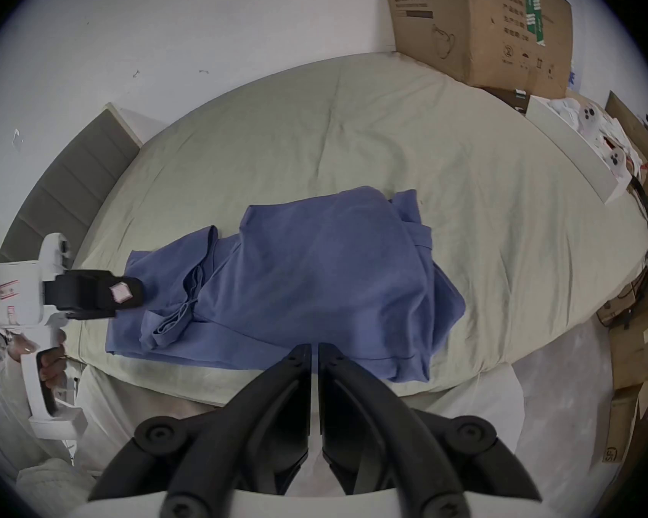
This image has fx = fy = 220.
**Question:** what depth is the point at (154, 199) at
A rough figure will do.
**Answer:** about 395 mm

**Question:** What distance separates the point at (341, 272) from the camera? A rough figure will do.
**Answer:** about 173 mm

**Question:** Please compute the straight-line distance between the point at (288, 369) and the point at (244, 230). A rough figure will do.
**Answer:** about 182 mm

**Question:** What's the as-the-crow-flies distance from the point at (341, 272) to the point at (225, 163)? A rough figure will do.
**Answer:** about 350 mm

**Question:** Nearer to camera: the point at (459, 288), or the point at (288, 369)?
**Answer:** the point at (288, 369)

**Question:** Is it the case that the point at (244, 230) is closer to the camera than the point at (384, 347)? Answer yes or no.
**Answer:** no

**Question:** Where along the depth axis is the point at (225, 163), counting from the camera? A rough figure will do.
**Answer:** about 372 mm

